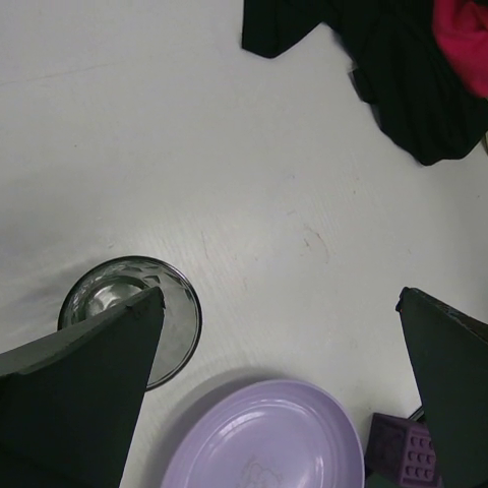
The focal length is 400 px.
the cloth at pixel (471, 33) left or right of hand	Right
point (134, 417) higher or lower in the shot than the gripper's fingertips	Lower
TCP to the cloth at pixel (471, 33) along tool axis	0.365 m
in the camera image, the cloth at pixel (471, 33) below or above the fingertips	Above
